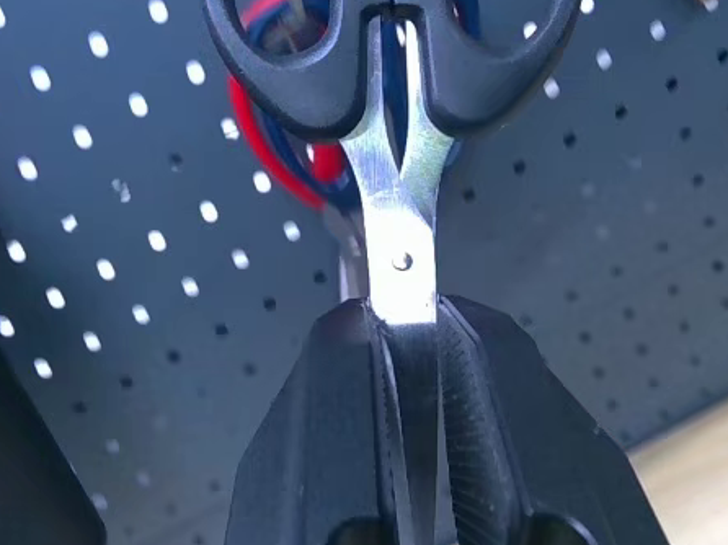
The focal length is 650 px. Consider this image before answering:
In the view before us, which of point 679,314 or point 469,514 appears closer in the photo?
point 469,514

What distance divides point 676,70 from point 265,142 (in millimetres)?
164

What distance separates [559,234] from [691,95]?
0.076 m

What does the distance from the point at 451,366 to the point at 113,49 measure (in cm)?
18.4

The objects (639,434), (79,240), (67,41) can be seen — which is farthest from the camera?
(639,434)

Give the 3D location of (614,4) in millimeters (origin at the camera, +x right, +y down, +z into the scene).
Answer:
(93, -100, 238)

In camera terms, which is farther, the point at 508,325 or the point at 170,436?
the point at 170,436

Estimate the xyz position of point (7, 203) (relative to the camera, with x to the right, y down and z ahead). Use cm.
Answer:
(-13.2, -2.6, 23.4)

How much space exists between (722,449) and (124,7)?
34.0cm

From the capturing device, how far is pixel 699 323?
1.023ft

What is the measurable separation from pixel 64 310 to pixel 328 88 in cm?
20.4

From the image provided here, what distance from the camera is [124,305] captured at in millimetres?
260

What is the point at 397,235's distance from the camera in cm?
9.8

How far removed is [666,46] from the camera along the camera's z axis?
24.8cm

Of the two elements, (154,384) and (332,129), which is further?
(154,384)

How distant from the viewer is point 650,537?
6.1cm

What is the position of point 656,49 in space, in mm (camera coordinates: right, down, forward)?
(114, -87, 248)

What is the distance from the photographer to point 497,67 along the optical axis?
9.5 cm

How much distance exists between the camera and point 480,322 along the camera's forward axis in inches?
3.40

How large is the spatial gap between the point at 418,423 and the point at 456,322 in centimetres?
2.0

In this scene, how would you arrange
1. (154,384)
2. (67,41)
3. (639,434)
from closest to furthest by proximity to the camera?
(67,41) → (154,384) → (639,434)

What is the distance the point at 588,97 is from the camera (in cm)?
25.3

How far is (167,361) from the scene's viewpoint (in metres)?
0.275
